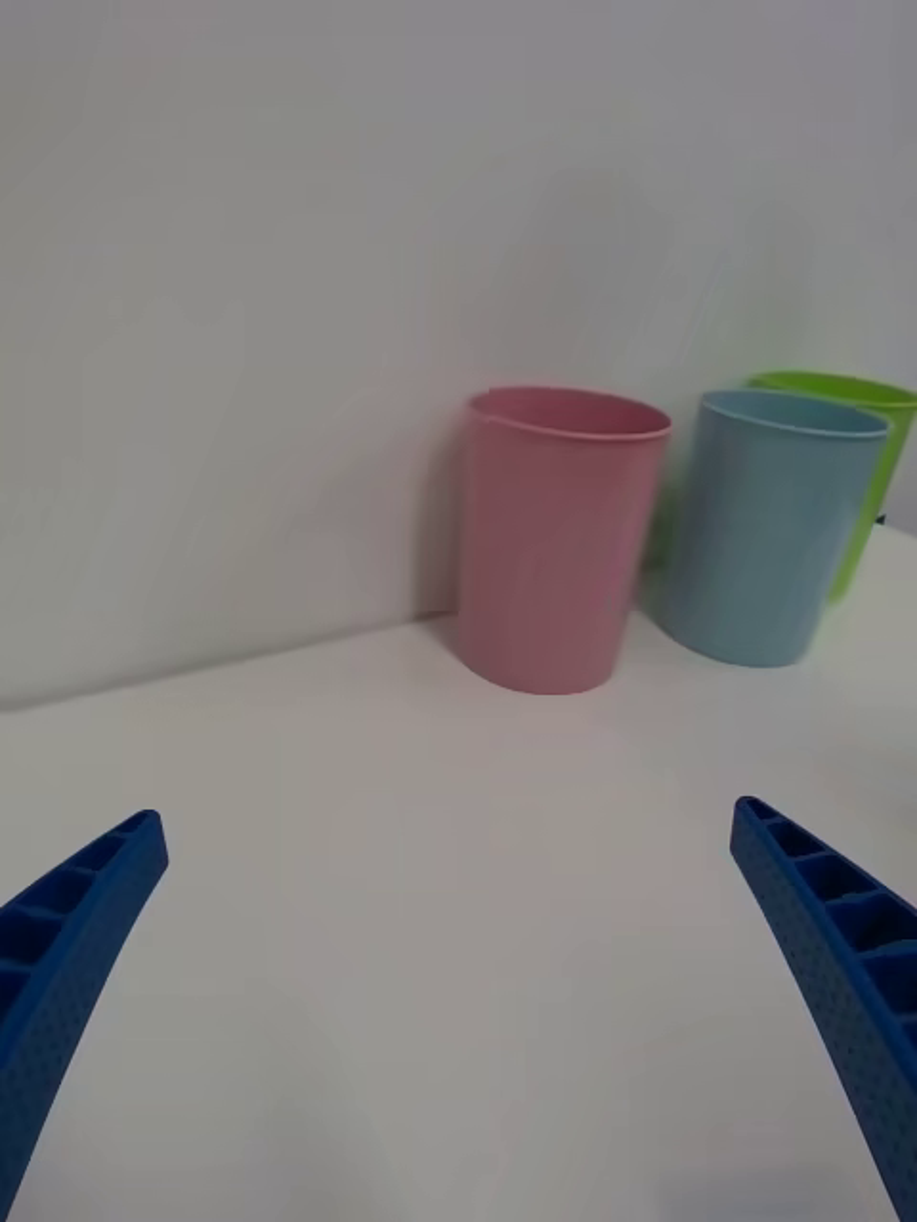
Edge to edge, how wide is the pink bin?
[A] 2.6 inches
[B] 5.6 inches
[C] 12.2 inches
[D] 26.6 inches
B

